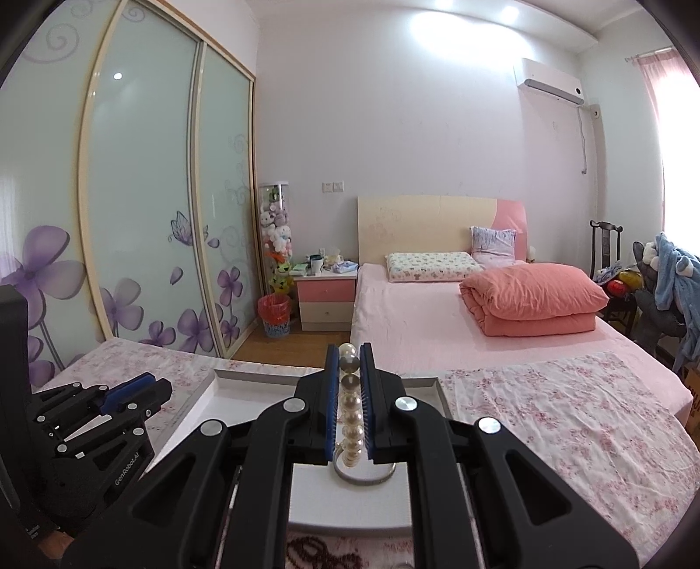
[request] Roughly how far is the spot at (x=310, y=491) from the spot at (x=421, y=235) in the actual scene? [millimeters] A rough figure will do. Reply in plain English.
[reply] The distance of the spot at (x=310, y=491) from the spot at (x=421, y=235) is about 2073 mm.
[request] Range to the spot at (x=230, y=361)? [millimeters] A rough figure will do. Reply in plain English.
[reply] Looking through the camera, the spot at (x=230, y=361) is about 442 mm away.
[request] Would you say the spot at (x=151, y=351) is behind the spot at (x=540, y=99), depth-wise, from the camera's view? True or false?
[reply] False
[request] Find the real distance, not the image one, between the spot at (x=540, y=99) and the spot at (x=165, y=344). [millimeters] A rough figure will do. Reply in plain English.
[reply] The direct distance between the spot at (x=540, y=99) and the spot at (x=165, y=344) works out to 3551 mm.
[request] How far back from the lens is the spot at (x=165, y=344)? [millimeters] A rough figure will do. Reply in plain English.
[reply] The distance between the camera and the spot at (x=165, y=344) comes out to 1129 mm.
